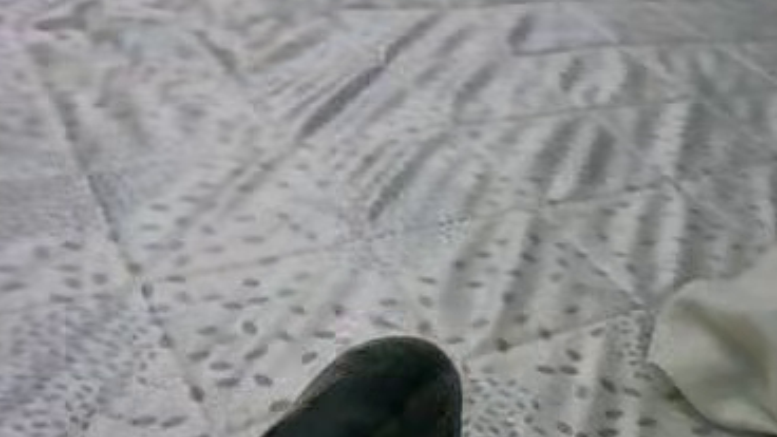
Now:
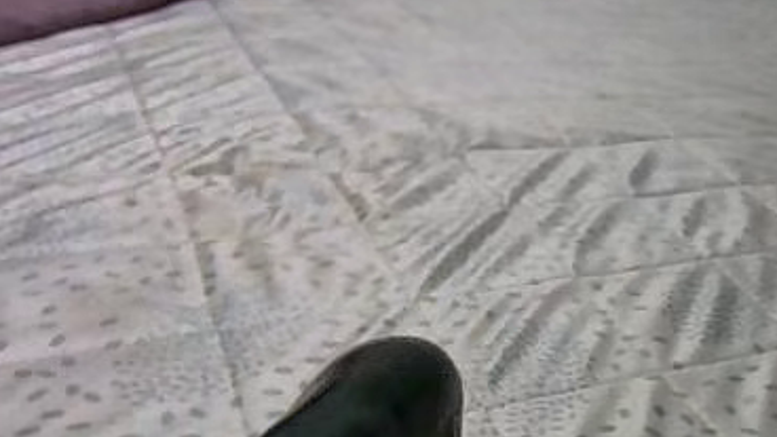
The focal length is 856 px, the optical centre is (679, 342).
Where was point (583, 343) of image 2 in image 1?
[461, 183]
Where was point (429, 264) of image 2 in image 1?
[305, 114]
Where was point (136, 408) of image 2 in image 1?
[6, 242]
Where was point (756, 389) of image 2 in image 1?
[628, 220]
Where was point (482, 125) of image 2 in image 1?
out of view
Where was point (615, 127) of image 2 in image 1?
out of view
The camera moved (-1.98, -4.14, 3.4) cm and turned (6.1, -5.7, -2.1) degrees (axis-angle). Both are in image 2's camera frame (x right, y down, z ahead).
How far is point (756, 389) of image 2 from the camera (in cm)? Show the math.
In image 1: (628, 220)
Lens distortion: small
With the camera's turn undone = (628, 220) rotated by (-6.1, 5.7, 2.1) degrees = (716, 312)
Disparity in y = 312 - 389 = -77 px
Pixels from centre = 312 - 342 = -30 px
Depth = (focal length * move down - pixels from centre * move ahead) / disparity = (856 * (-4.14) - (-30) * 3.4) / (-77) = (-3543.84 - (-102)) / (-77) = -3441.84 / (-77) = 44.7 cm
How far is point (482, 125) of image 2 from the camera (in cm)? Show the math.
In image 1: out of view, so can't triangulate
Depth by eye ≈ 68.4 cm
